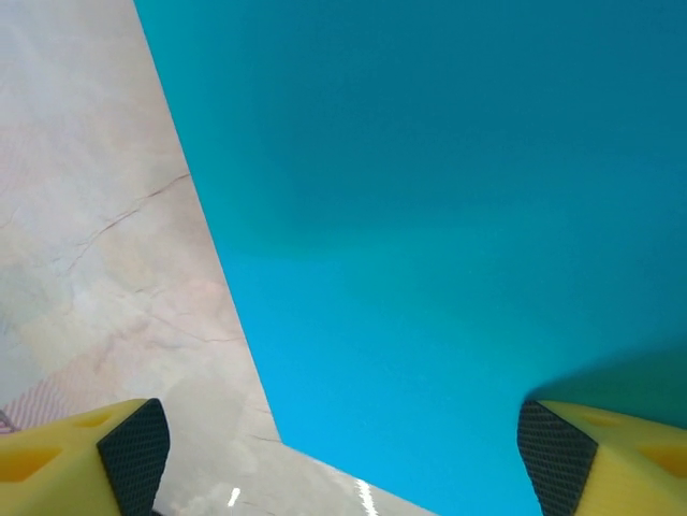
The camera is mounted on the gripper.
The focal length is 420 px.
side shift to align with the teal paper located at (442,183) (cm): right: 1.7
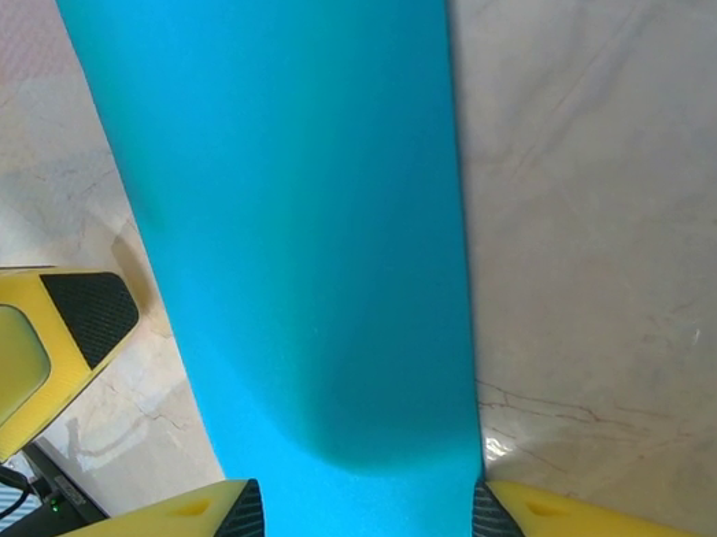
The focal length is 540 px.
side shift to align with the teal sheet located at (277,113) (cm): left: 1.4
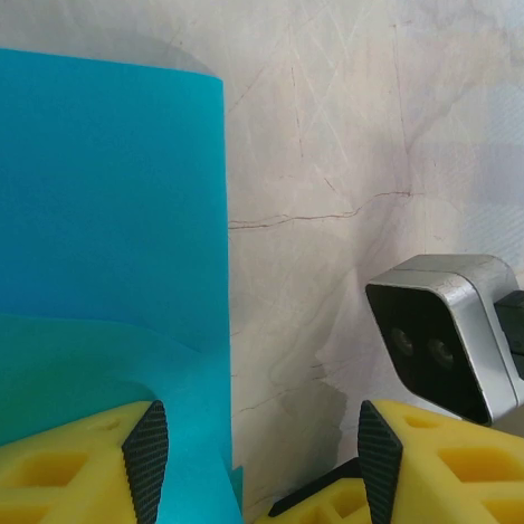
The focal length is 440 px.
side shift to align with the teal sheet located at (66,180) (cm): left: 3.2
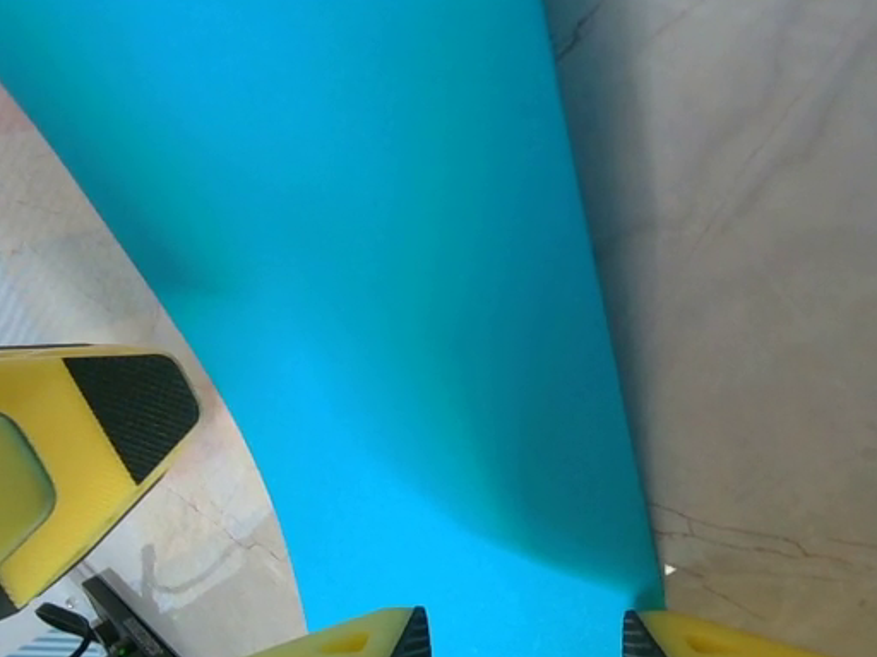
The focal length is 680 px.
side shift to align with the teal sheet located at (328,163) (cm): left: 2.7
